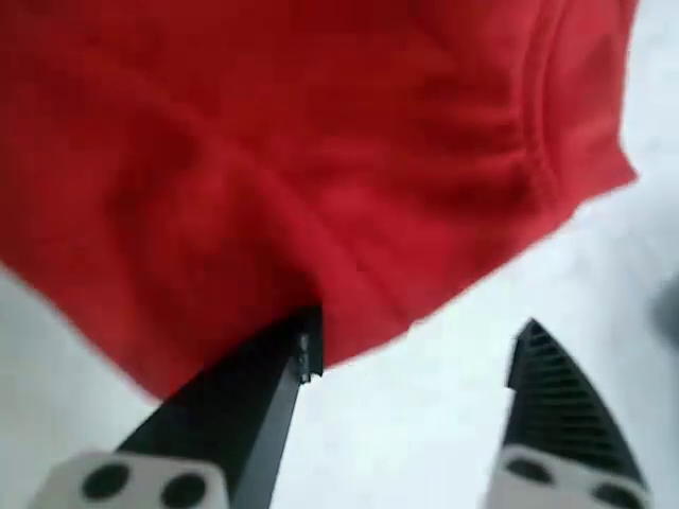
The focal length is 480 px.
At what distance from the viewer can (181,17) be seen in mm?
116

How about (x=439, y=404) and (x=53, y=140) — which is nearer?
(x=53, y=140)

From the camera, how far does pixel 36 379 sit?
146 millimetres

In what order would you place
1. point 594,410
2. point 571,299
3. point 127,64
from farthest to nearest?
1. point 571,299
2. point 127,64
3. point 594,410

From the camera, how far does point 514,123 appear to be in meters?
0.127

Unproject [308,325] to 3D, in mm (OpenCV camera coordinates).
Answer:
(-11, 19, 128)

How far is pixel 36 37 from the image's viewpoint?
11.6 cm

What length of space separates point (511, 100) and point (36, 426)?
0.566 ft

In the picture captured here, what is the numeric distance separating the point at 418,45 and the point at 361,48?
0.014 meters

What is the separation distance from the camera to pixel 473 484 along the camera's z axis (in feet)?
0.551

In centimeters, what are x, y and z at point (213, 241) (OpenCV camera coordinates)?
(-3.8, -0.4, 13.4)

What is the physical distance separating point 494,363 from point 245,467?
97 millimetres

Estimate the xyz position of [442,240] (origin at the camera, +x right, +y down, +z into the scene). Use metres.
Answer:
(0.027, -0.004, 0.137)

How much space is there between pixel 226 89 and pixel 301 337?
6.7cm

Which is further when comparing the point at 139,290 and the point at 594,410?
the point at 139,290

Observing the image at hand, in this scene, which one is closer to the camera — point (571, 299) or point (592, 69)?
point (592, 69)

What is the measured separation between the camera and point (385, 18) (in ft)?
0.387

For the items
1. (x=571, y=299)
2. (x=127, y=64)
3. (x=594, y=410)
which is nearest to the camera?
(x=594, y=410)

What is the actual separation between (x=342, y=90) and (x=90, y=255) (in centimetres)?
8.2

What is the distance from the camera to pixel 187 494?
0.070 metres

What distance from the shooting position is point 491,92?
124 millimetres

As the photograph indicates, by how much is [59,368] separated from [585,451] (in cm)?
14.3

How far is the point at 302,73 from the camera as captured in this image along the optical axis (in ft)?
0.401
